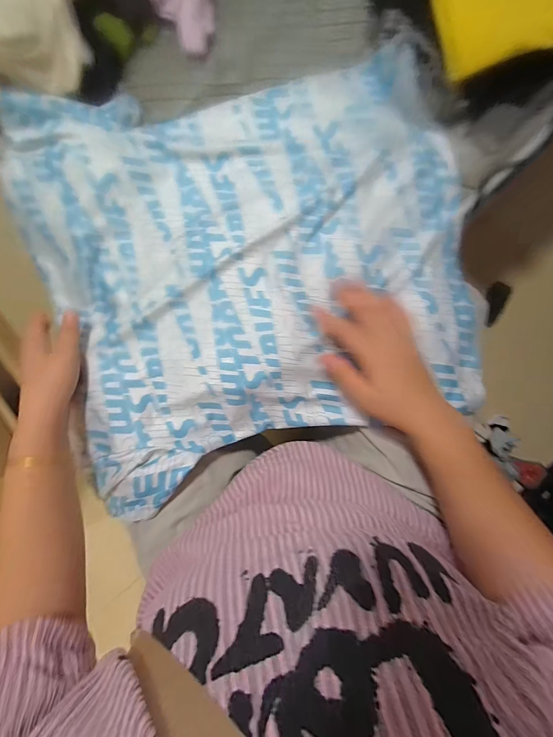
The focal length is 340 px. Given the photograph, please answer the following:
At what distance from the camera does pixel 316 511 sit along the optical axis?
0.35 metres

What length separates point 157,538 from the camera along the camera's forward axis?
43.1cm

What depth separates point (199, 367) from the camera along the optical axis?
16.33 inches

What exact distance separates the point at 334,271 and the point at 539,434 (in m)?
1.27

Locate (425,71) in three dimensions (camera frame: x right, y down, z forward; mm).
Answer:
(170, -342, 384)

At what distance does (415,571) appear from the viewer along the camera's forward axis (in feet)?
0.81

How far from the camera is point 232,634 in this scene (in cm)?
22.8

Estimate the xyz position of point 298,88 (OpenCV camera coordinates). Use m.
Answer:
(0.027, -0.363, 0.424)

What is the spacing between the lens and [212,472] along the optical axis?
1.490 feet

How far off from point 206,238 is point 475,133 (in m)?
0.35

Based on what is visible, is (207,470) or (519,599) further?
(207,470)

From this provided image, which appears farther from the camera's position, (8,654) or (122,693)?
(8,654)

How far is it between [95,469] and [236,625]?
28.8 cm

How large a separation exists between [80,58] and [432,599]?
67.0cm

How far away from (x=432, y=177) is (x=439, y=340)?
199mm

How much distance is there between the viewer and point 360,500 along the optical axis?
39.9cm

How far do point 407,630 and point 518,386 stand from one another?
1404mm

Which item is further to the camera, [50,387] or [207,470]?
[207,470]

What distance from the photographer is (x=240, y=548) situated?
0.986 feet

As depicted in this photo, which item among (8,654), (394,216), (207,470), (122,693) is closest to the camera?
(122,693)

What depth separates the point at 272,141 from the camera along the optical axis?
420mm

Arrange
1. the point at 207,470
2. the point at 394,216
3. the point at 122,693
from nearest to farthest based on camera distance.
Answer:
the point at 122,693, the point at 394,216, the point at 207,470

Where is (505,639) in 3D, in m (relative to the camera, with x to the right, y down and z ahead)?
(0.131, 0.156, 0.206)
